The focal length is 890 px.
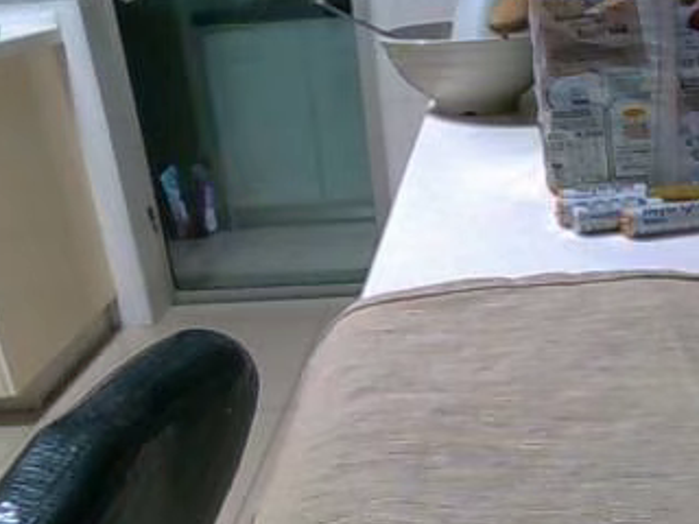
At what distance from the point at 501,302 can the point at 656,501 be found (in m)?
0.144

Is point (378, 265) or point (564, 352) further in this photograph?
point (378, 265)

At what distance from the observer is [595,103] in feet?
1.491

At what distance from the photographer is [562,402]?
0.267m

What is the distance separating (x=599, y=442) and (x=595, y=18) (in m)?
0.268

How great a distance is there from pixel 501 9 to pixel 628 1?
0.235m

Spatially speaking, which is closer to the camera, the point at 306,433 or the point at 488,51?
the point at 306,433

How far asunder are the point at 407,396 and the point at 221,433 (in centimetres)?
19.0

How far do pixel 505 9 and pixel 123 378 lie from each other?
61.8 cm

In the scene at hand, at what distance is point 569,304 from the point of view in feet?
1.110

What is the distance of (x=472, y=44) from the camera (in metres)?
0.652

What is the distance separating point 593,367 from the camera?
0.936 ft

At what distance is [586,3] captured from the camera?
440 millimetres

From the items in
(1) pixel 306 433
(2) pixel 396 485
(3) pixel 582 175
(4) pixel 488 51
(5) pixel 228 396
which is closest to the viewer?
(5) pixel 228 396

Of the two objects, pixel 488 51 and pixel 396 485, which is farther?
pixel 488 51

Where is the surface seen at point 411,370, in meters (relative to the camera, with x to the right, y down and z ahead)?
(0.022, 0.037, 0.302)

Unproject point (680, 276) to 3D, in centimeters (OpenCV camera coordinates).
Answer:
(13.6, 0.6, 34.9)

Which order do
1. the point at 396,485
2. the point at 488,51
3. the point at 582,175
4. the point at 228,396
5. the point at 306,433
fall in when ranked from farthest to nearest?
the point at 488,51, the point at 582,175, the point at 306,433, the point at 396,485, the point at 228,396

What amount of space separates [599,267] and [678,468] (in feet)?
0.528

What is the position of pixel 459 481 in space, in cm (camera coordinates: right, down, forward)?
(3.0, 5.9, 23.3)

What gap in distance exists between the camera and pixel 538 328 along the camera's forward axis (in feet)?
1.051

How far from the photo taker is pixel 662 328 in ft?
1.010

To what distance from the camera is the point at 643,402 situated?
0.852 ft
